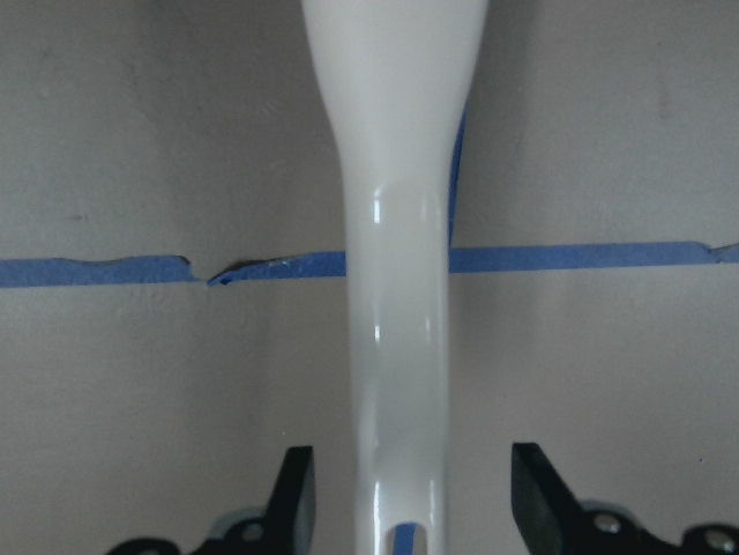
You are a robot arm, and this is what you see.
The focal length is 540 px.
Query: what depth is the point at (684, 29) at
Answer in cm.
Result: 16.3 cm
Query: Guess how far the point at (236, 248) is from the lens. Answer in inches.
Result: 7.0 in
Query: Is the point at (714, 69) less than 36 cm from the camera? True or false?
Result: true
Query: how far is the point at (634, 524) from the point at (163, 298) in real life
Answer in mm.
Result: 151 mm
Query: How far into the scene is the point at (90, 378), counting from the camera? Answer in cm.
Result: 19.3 cm
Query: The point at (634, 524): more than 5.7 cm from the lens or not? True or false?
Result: true
